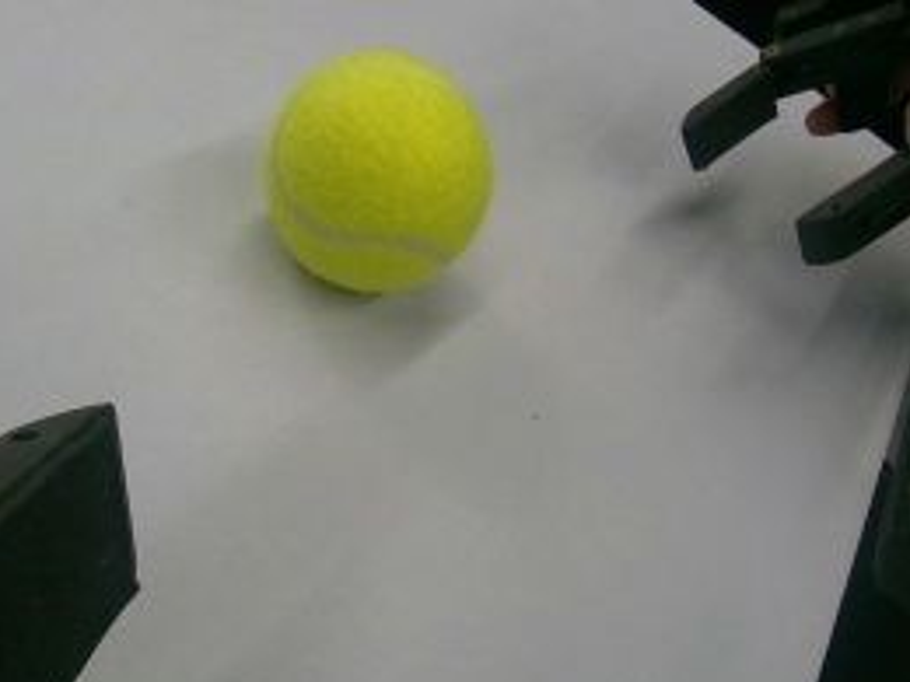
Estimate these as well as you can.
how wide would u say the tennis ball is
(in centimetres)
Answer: The real-world width of the tennis ball is close to 6.1 centimeters.
